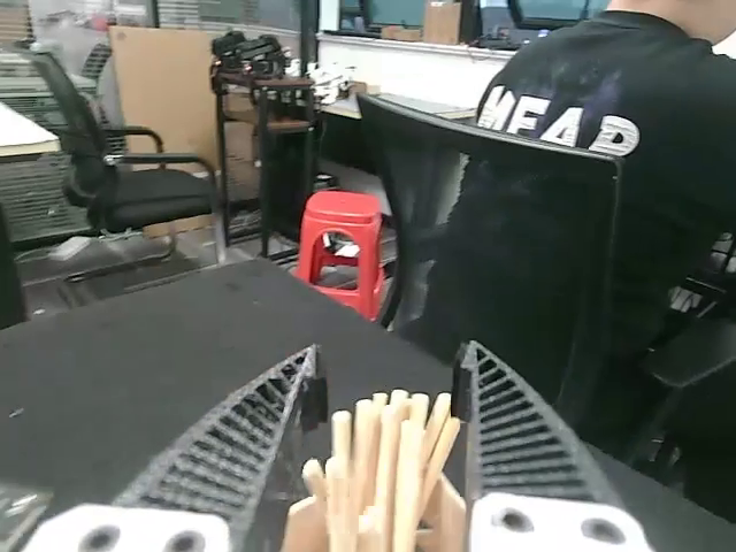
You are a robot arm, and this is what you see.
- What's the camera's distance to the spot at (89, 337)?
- Approx. 20.3 inches
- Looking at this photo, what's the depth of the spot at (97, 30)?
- Approx. 92.0 inches
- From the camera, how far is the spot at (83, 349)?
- Approx. 19.6 inches
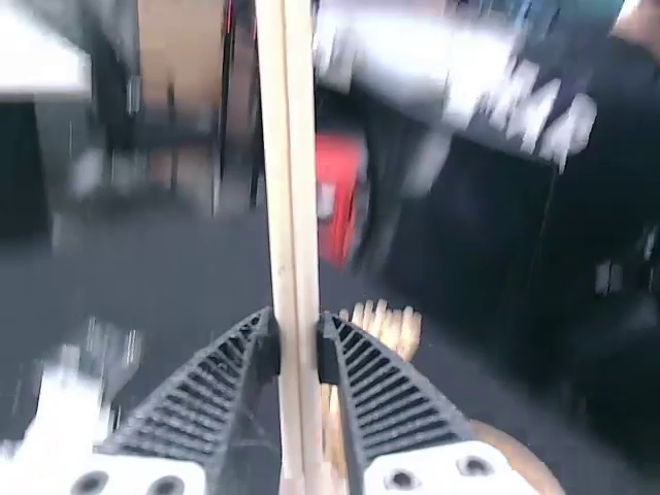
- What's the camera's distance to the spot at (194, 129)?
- Approx. 69.7 inches
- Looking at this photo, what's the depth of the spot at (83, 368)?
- Approx. 16.7 inches
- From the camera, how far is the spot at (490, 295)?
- Approx. 30.7 inches
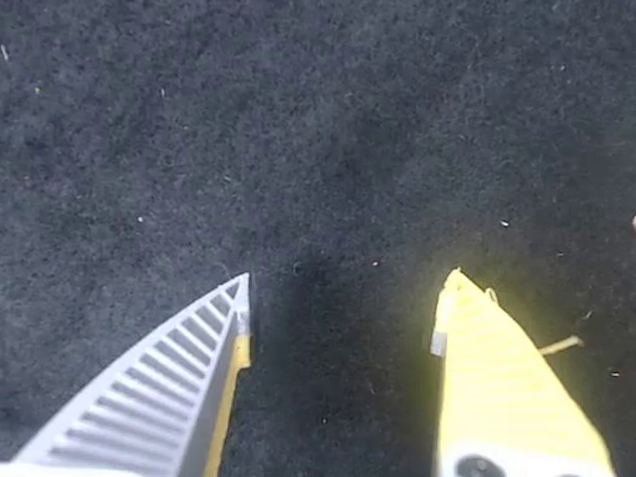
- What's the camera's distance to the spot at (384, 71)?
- Approx. 5.5 inches
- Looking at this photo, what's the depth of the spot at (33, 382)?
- Approx. 5.5 inches
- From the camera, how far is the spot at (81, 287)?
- Approx. 5.5 inches
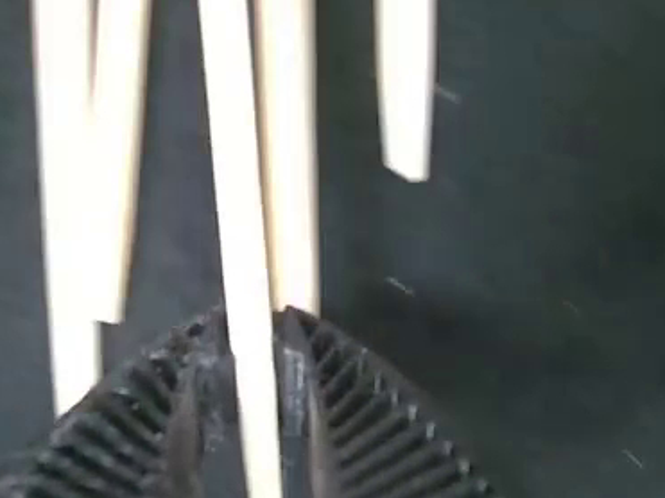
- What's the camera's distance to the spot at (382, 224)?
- Approx. 5.9 inches
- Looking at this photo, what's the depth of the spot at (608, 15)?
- Approx. 5.5 inches
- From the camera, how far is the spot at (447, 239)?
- Approx. 6.0 inches
